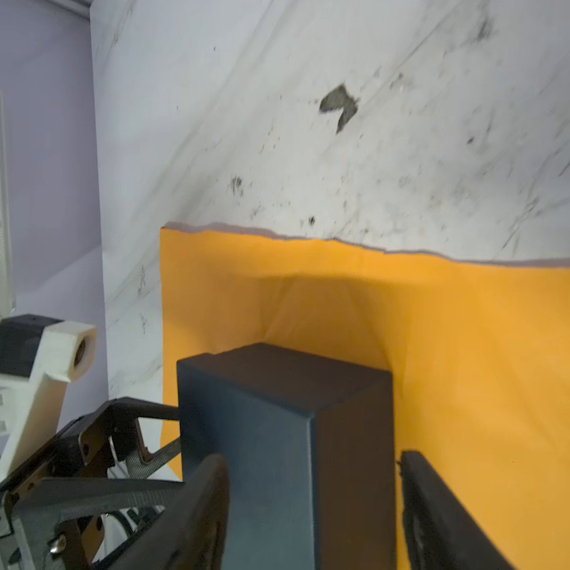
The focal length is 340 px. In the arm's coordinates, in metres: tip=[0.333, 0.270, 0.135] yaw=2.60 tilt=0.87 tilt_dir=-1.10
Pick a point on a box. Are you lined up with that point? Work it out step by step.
Box: pixel (287, 434)
Where the gripper would land, going straight down: (464, 372)
Offset right in the picture ≈ -0.056 m
Offset up in the picture ≈ -0.024 m
Picture right, in the arm's axes = (cos(yaw), sin(yaw)) = (cos(2.60), sin(2.60)) = (-0.857, 0.516)
Picture up, in the arm's axes = (-sin(yaw), cos(yaw)) = (-0.516, -0.857)
Move = offset right × picture right + offset up × picture up = -0.056 × (-0.857, 0.516) + (-0.024) × (-0.516, -0.857) = (0.060, -0.008) m
New position = tip + move = (0.333, 0.270) + (0.060, -0.008) = (0.393, 0.262) m
Distance to move = √(0.060² + (-0.008)²) = 0.061 m
Lined up (within 0.02 m)? 0.061 ≥ 0.02, so no
